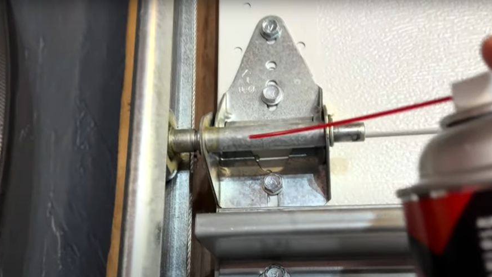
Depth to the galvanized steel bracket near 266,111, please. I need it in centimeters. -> Around 55.8 centimeters.
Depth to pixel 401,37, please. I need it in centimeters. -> Around 57.6 centimeters.
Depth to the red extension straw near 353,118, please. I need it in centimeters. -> Around 46.6 centimeters.
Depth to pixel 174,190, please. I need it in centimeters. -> Around 54.5 centimeters.
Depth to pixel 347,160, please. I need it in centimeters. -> Around 54.7 centimeters.
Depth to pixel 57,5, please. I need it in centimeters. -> Around 60.1 centimeters.
